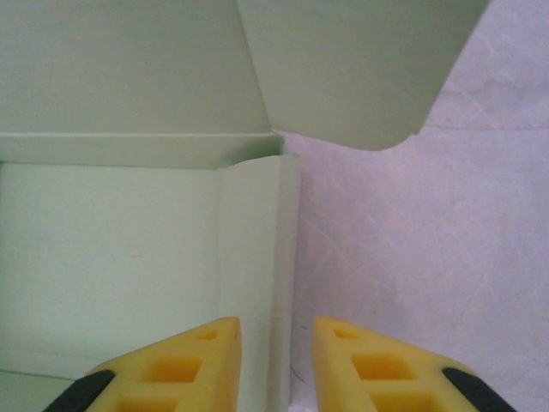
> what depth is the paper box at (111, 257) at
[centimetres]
Approx. 15.6 cm
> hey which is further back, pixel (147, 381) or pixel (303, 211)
Pixel (303, 211)
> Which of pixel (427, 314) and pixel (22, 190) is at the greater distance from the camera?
Pixel (22, 190)
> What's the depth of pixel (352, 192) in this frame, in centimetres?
Approx. 13.6 cm
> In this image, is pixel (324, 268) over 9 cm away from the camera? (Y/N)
Y
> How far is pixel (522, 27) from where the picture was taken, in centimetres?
Approx. 12.6 cm
